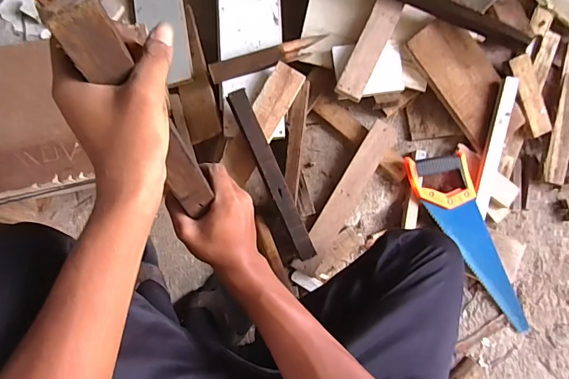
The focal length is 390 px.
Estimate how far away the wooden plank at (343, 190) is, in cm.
78.5
